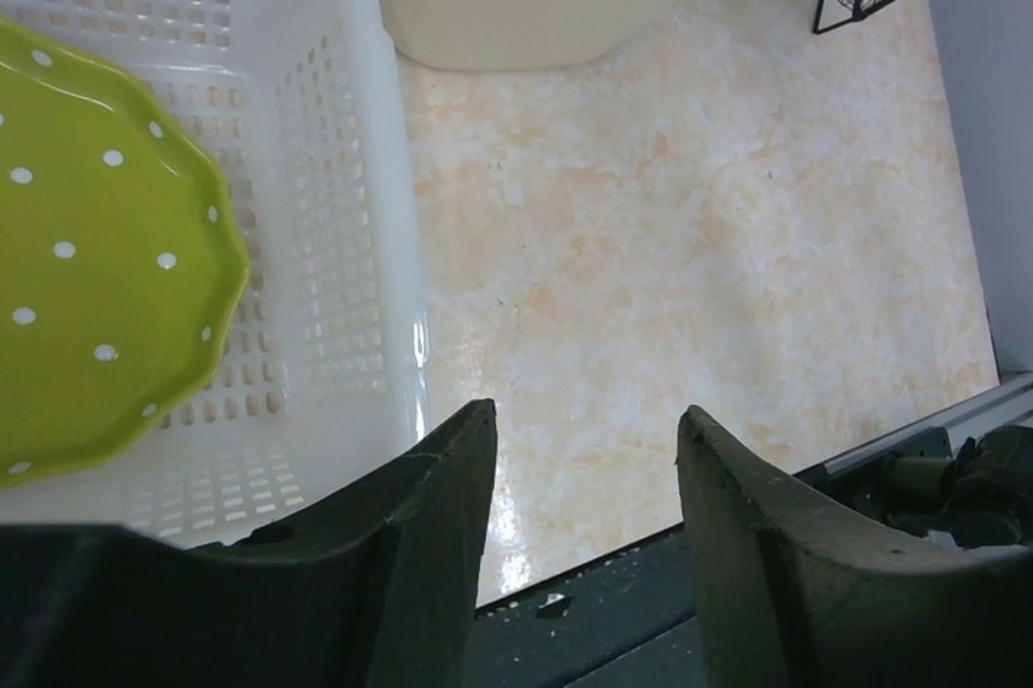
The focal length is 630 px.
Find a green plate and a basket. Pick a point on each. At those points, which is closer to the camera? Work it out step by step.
Green plate: pixel (99, 244), depth ≈ 27.7 cm
Basket: pixel (266, 64), depth ≈ 31.5 cm
Depths: 27.7 < 31.5
Closer to the camera: green plate
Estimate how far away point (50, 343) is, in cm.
26.6
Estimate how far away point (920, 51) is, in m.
0.677
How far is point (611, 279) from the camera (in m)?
0.441
